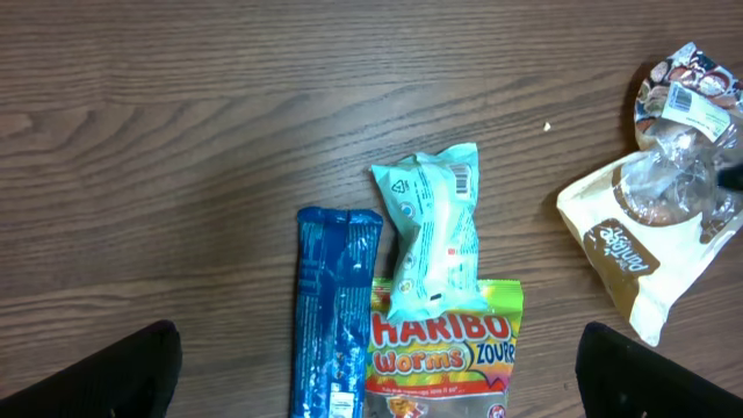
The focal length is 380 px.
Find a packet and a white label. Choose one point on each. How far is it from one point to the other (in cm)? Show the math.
Packet: at (439, 360), depth ~ 26.6 cm
White label: at (690, 109), depth ~ 29.4 cm
Offset in the image plane ~ 27.5 cm
Depth offset = 29.4 - 26.6 = 2.8 cm
Straight-line distance = sqrt(offset in the image plane**2 + depth offset**2) = sqrt(27.5**2 + 2.8**2) = 27.6 cm
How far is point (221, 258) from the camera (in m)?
0.280
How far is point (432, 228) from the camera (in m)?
0.262
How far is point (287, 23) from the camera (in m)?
0.275
